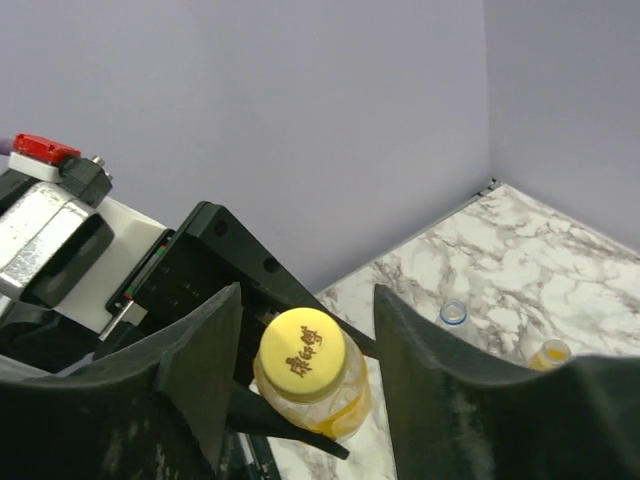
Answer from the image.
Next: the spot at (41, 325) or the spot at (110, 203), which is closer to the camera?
The spot at (110, 203) sits closer.
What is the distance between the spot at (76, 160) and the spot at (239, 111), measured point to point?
That's roughly 18.7 inches.
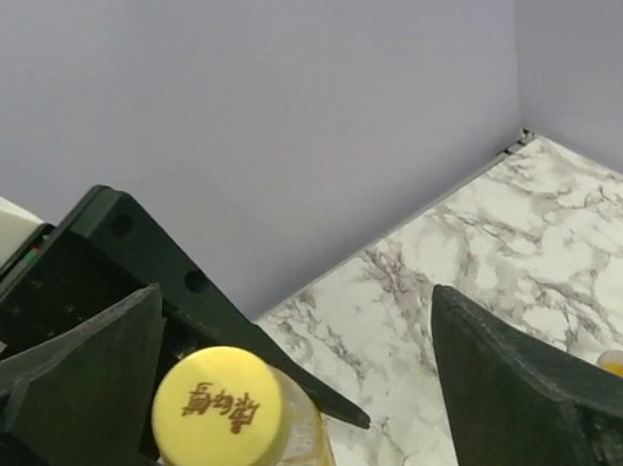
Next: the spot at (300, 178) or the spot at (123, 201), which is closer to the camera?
The spot at (123, 201) sits closer.
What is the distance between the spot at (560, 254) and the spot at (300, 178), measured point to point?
That's roughly 14.7 inches.
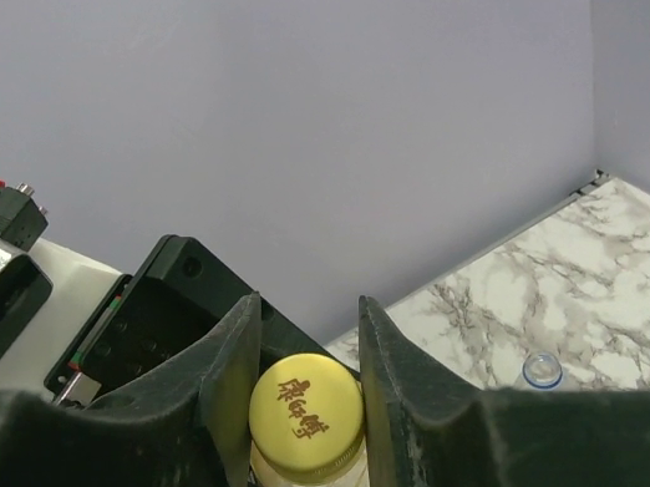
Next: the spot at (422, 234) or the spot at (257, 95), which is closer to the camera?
The spot at (257, 95) sits closer.
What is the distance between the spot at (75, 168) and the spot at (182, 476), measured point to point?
That's roughly 21.9 inches.
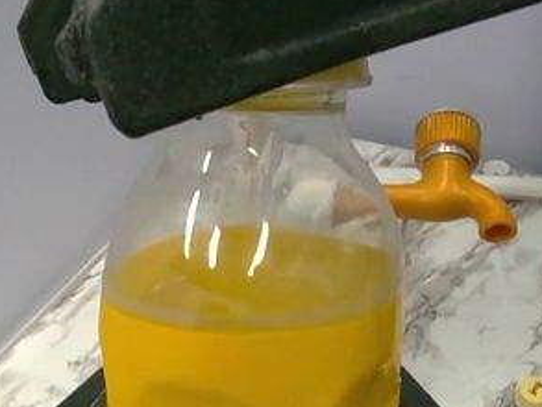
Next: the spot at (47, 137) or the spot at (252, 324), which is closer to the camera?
The spot at (252, 324) sits closer.
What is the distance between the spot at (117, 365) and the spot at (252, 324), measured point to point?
That's roughly 0.8 inches.
